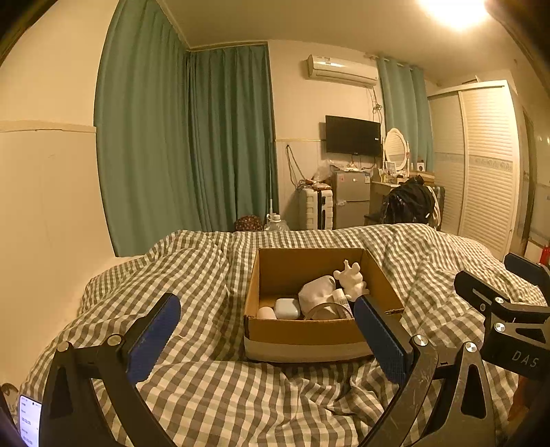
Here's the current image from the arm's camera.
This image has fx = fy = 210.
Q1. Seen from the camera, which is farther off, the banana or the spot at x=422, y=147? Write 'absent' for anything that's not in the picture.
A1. absent

Q2. What's the camera's distance to the spot at x=114, y=211? Report lengths in m. Leave out the unit.
A2. 0.77

Q3. Checking: how far is the cardboard box from my camera right now? Report lengths in m. Leave out the unit. Write 'absent' for anything that's not in the picture.
A3. 0.23

Q4. the depth at the spot at x=279, y=181? Report lengths in m. Leave out the unit.
A4. 2.23

